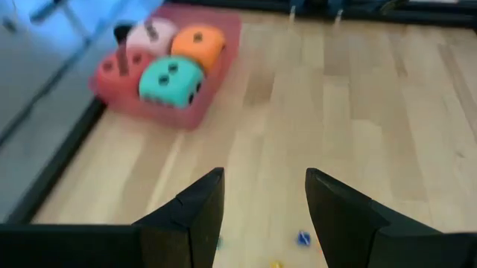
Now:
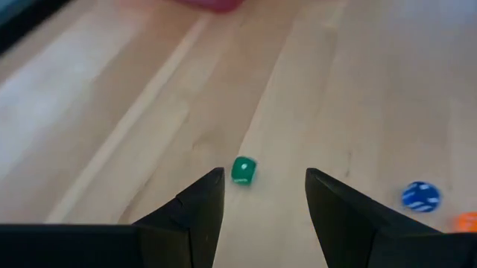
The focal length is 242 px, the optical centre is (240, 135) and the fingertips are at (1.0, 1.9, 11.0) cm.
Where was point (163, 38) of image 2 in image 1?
[156, 154]
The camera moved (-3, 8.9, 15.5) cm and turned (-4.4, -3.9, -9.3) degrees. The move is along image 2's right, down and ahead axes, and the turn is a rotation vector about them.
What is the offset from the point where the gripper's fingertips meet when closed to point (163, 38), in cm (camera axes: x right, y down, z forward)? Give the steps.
In image 1: (156, 154)
Lens distortion: small
With the camera's turn undone = (156, 154) rotated by (4.4, 3.9, 9.3) degrees = (174, 123)
Parallax in y = 123 - 38 = 85 px
Pixels from centre = 123 - 135 = -12 px
Depth = (focal length · move down - pixels from centre · move ahead) / parallax = (242 · 8.9 - (-12) · 15.5) / 85 = (2153.8 - (-186)) / 85 = 2339.8 / 85 = 27.5 cm
Right of the camera ≈ -8.8 cm
Down from the camera ≈ -11.2 cm
From the fingertips = (right, down, depth) - fingertips = (-8.8, -11.2, 27.5) - (1.0, 1.9, 11.0) = (-9.8, -13.1, 16.5) cm
Between the fingers? no
